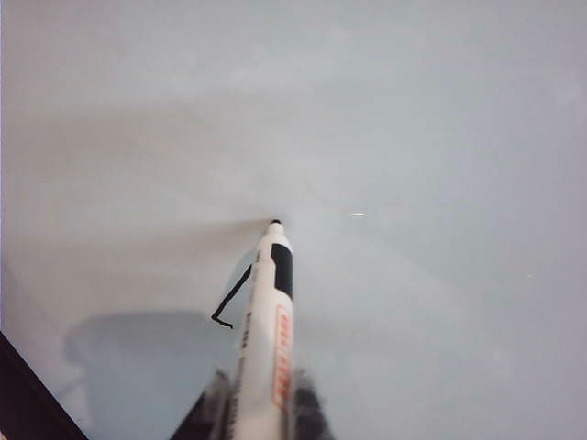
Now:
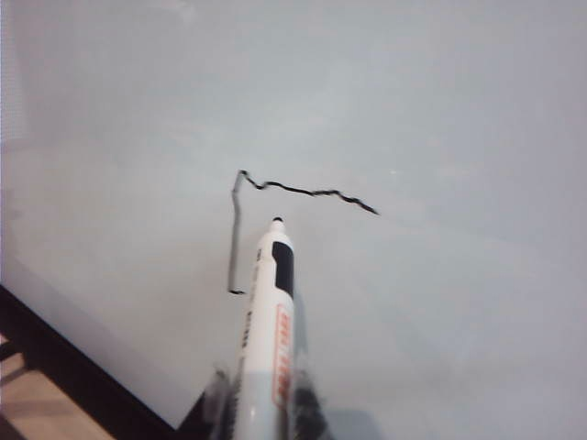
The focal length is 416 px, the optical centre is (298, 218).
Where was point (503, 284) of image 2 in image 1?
out of view
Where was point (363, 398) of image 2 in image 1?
out of view
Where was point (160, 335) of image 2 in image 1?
[83, 313]
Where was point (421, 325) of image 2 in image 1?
out of view
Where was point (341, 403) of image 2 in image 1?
out of view
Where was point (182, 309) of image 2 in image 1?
[130, 301]
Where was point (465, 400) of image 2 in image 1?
out of view
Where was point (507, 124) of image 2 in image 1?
out of view
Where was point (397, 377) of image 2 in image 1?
out of view
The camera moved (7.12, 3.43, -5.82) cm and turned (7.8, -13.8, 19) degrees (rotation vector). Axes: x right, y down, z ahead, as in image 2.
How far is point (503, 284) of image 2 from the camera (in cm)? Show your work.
Same point in image 1: out of view, so can't triangulate
Depth by eye ~ 16.8 cm
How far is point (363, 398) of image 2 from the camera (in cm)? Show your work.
Same point in image 1: out of view, so can't triangulate
Depth by eye ~ 22.9 cm
